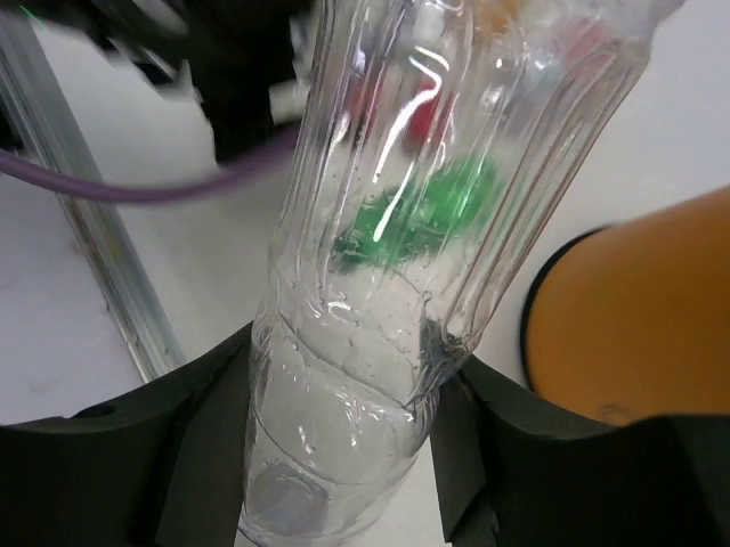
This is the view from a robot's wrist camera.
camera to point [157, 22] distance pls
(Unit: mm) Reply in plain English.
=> Point [157, 22] is at a depth of 172 mm.
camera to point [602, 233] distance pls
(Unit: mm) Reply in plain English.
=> Point [602, 233] is at a depth of 380 mm.
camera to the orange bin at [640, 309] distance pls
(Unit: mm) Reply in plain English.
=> The orange bin at [640, 309] is at a depth of 249 mm.
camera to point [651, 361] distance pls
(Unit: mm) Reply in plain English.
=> Point [651, 361] is at a depth of 236 mm.
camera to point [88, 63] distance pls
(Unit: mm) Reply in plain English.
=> Point [88, 63] is at a depth of 428 mm.
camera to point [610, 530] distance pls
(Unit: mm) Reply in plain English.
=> Point [610, 530] is at a depth of 44 mm.
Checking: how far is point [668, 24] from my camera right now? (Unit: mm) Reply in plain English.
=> Point [668, 24] has a depth from the camera of 458 mm.
